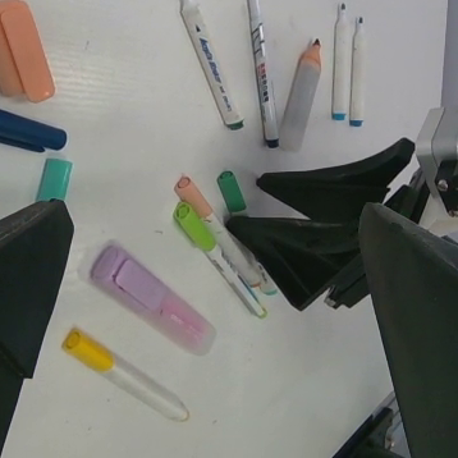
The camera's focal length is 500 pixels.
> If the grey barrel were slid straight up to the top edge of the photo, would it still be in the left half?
no
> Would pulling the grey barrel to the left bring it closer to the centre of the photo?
yes
